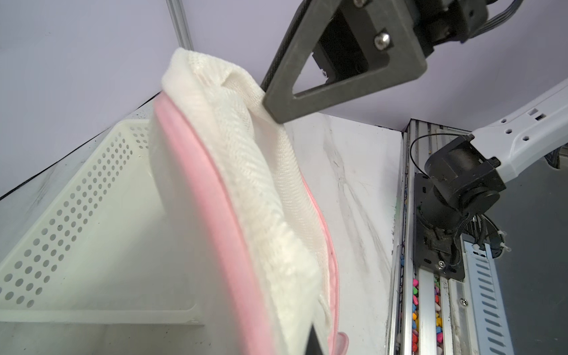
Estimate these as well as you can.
Find the distance between point <184, 104> and the camera. about 7.6 centimetres
Do you think point <453, 22> or point <55, 248> is closer to the camera? point <453, 22>
Depth ordering question: point <340, 170> in front of point <358, 38> relative to the camera? no
